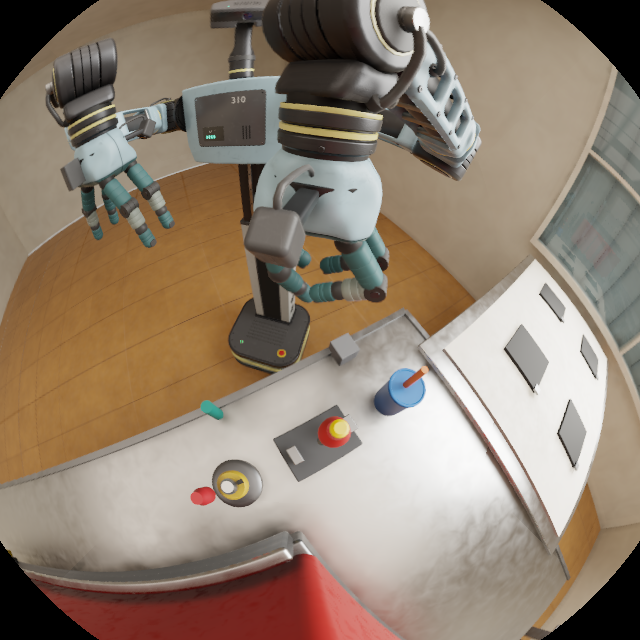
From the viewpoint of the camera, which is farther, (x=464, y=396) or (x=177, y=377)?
(x=177, y=377)

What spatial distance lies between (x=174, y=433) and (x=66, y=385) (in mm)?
1891

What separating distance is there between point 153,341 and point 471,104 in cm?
323.5

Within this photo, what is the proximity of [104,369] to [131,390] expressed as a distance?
1.230 feet

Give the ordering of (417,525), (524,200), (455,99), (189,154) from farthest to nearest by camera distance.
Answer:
1. (189,154)
2. (524,200)
3. (417,525)
4. (455,99)

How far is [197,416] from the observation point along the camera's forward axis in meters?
0.506

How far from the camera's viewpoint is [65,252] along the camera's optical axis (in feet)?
6.352

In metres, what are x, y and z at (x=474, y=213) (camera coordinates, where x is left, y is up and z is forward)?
(-1.408, 0.970, 1.659)

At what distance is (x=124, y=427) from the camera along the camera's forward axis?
3.516 feet

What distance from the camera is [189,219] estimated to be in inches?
91.59

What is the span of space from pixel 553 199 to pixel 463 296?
131.4 centimetres

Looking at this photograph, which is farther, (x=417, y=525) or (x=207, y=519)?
(x=417, y=525)

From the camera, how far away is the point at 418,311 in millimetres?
1858

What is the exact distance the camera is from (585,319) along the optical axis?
3.266 feet

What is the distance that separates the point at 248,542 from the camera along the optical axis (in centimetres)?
35.4

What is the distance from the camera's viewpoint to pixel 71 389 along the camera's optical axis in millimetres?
1084

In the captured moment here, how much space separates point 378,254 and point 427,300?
78.10 inches

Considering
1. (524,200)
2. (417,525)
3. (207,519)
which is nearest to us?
(207,519)

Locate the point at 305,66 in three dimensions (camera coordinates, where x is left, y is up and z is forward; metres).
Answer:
(0.007, 0.130, 0.069)

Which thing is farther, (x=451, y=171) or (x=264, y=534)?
(x=264, y=534)

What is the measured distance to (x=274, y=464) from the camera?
479 millimetres

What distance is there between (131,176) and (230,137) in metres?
0.360

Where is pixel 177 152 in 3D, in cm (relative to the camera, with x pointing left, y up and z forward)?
(264.3, 310.7, 299.2)
